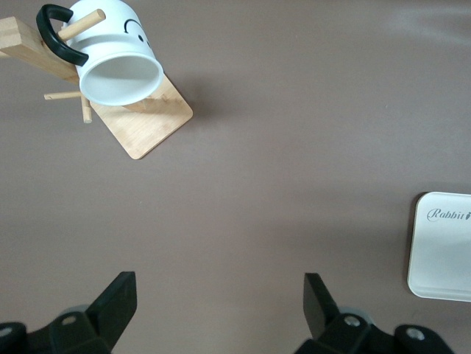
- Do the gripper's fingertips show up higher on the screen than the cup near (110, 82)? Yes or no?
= no
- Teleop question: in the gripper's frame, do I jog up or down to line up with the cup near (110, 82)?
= up
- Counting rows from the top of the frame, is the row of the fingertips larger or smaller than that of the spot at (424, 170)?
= larger
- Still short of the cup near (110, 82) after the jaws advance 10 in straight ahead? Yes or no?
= no
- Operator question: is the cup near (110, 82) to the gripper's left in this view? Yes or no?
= yes
